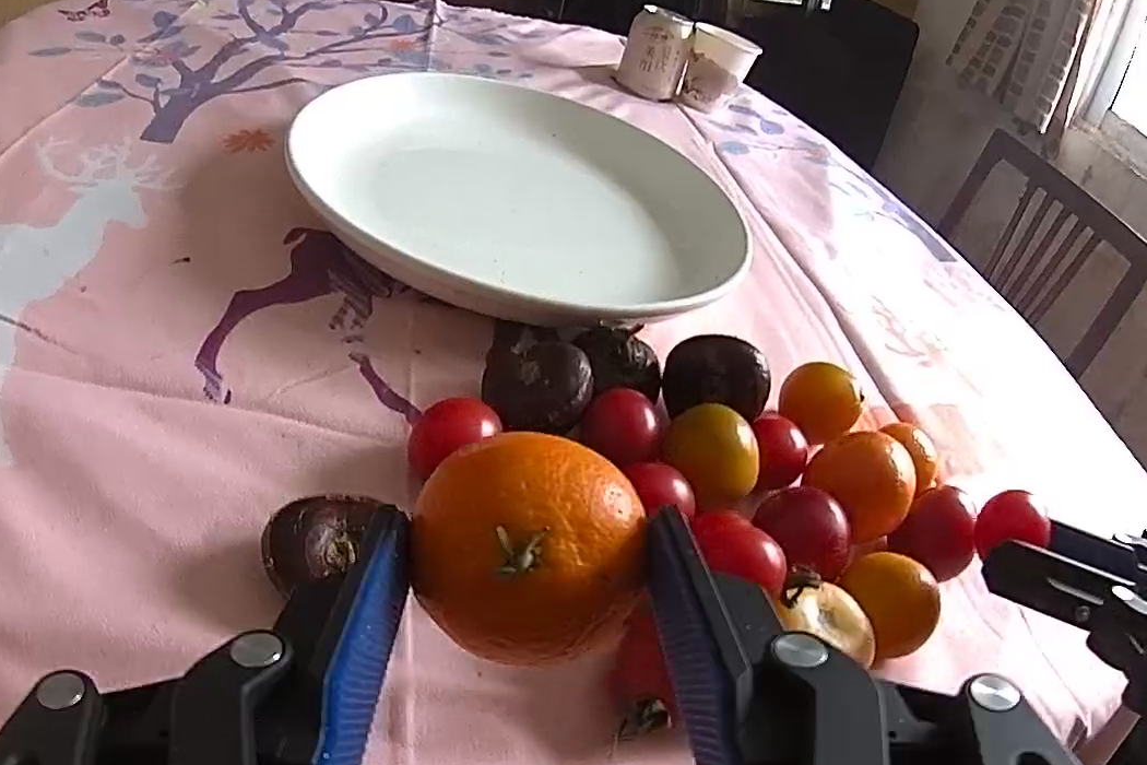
In the wrist camera image, does the white plate seen at (501, 198) need to be moved right or left to be at the dark chestnut seen at (708, 365)?
Answer:
right
How far should the white plate seen at (501, 198) move left/right, up/down and forward/back, in the camera's frame, to reach where the big orange seen at (525, 543) is?
Answer:
right by 1.4cm, down by 12.3cm, back by 27.8cm
Does the big orange seen at (525, 543) exceed the width that fits between gripper fingers opened to 9cm? Yes or no?
Answer:
no
